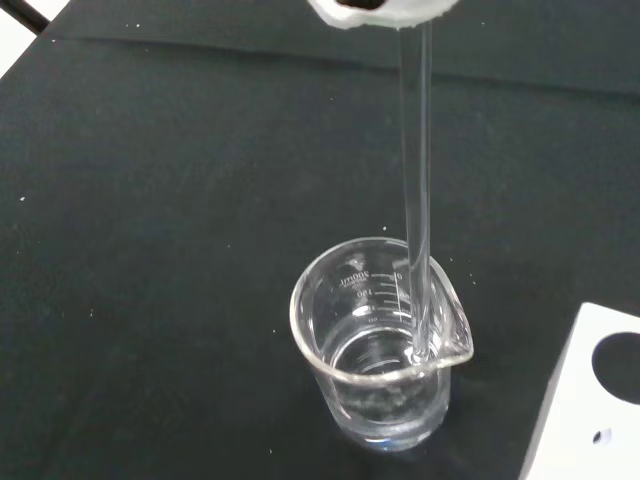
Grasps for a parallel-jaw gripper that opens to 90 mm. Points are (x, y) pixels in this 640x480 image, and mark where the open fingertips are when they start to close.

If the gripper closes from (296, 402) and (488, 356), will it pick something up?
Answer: Yes

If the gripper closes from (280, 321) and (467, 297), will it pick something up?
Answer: Yes

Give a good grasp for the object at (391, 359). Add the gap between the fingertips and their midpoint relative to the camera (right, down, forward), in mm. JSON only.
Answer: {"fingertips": [[279, 347], [477, 317]], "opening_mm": 90, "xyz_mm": [25, 42, 276]}

